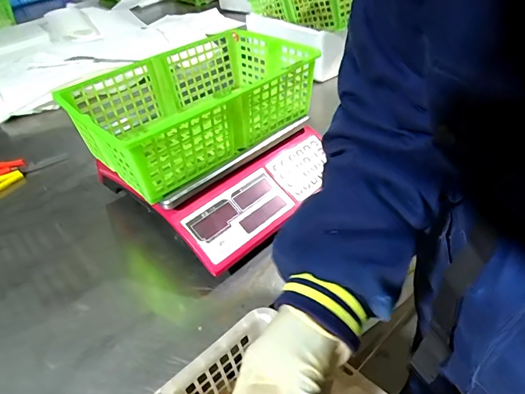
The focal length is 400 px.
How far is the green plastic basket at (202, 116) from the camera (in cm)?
60.3
